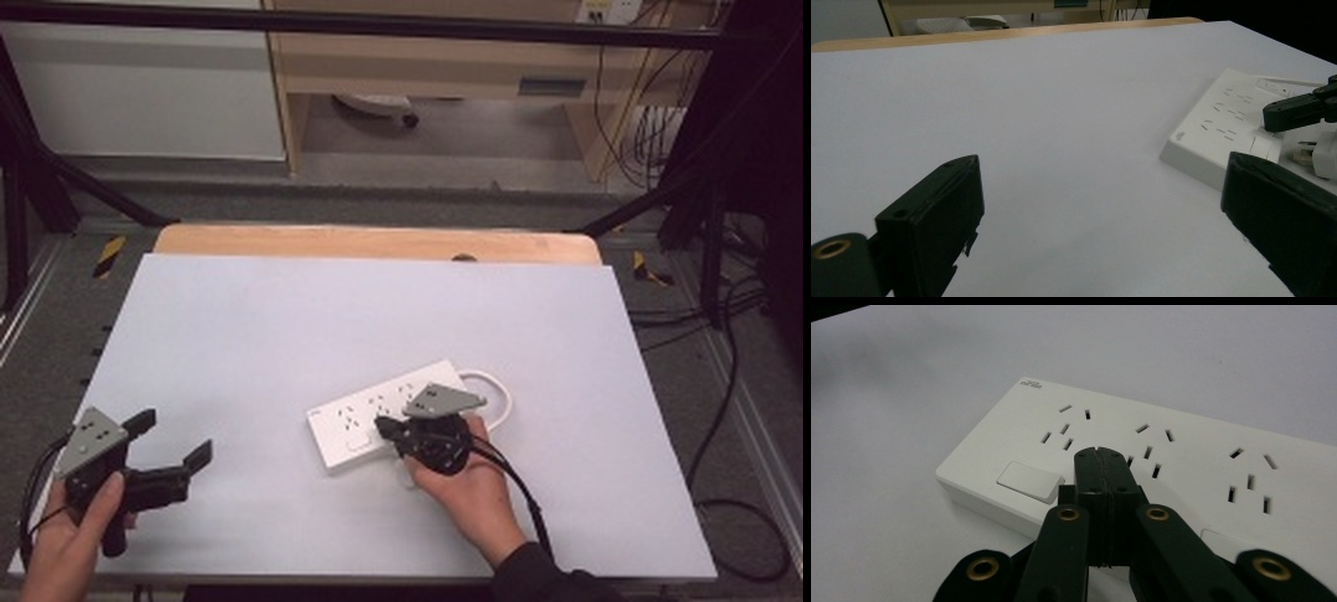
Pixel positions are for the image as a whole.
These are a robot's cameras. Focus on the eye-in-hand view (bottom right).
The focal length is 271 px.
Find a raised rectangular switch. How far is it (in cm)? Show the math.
Pixel: (1025, 480)
Opposite edges: (1026, 494), (1035, 468)
Span in the image = √((1035 − 1026)² + (494 − 468)²) = 28 px
Actual span ≈ 1.3 cm
Depth = focal length × actual span ÷ span in the image = 271 × 1.3 ÷ 28 = 12.6 cm
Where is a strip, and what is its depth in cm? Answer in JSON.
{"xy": [1157, 448], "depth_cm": 12.8}
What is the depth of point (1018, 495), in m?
0.12
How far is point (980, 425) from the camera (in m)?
0.15
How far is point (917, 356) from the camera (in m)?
0.26
